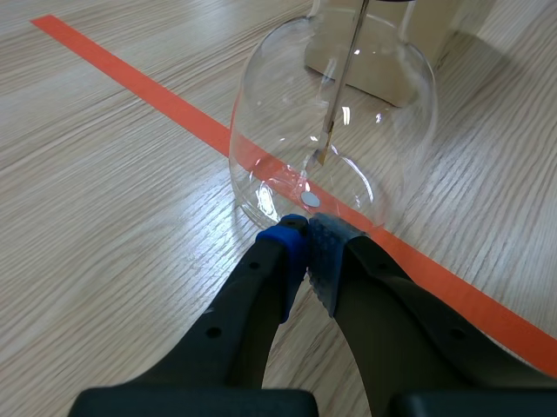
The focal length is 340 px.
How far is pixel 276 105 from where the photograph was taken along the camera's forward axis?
236mm

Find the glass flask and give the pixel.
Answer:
[331, 122]

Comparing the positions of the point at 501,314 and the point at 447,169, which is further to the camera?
the point at 447,169

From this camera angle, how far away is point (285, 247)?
0.106 m

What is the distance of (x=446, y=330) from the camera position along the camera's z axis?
6.7 cm

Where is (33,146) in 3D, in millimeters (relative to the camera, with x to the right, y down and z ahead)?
(-151, -43, 206)

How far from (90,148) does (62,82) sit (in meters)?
0.078

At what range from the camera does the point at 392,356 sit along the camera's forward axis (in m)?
0.079

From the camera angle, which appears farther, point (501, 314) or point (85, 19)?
point (85, 19)

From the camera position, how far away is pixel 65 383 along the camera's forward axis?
5.33 inches

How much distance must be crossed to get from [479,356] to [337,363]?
0.317 feet

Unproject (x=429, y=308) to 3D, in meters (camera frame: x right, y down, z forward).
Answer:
(0.032, 0.020, 0.073)

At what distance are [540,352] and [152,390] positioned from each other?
0.184 metres

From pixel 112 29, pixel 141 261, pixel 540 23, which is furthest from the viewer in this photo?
pixel 540 23

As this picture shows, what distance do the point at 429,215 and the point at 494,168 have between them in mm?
72

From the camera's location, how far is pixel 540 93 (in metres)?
0.292

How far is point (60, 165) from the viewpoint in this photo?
199 mm

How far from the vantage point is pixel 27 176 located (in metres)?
0.193
